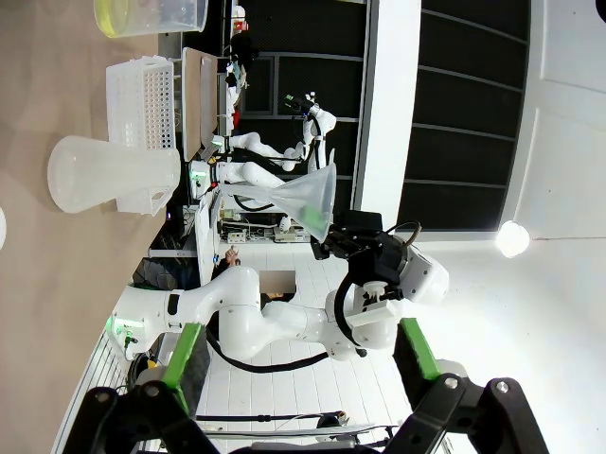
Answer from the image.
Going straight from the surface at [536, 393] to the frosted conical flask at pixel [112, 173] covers 3.73 m.
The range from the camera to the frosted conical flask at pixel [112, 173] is 0.38 m.
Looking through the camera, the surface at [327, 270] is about 4.82 m away.
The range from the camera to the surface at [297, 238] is 5.38 m.
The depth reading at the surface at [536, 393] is 2.53 m.
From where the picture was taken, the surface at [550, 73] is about 3.65 m away.
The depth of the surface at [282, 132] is 4.73 m.
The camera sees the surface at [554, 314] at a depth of 3.59 m.
